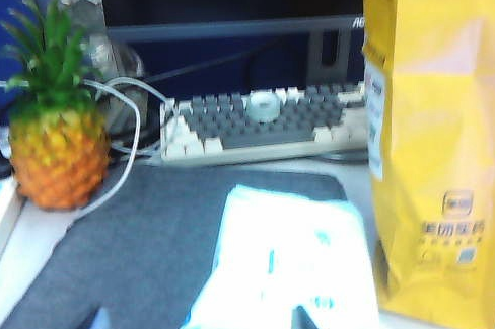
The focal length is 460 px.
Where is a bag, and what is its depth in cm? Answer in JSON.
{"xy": [462, 16], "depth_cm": 27.6}
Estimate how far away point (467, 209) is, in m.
0.314
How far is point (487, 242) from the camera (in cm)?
32.3
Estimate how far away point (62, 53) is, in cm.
46.1
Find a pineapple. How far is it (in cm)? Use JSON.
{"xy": [58, 136], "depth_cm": 46.8}
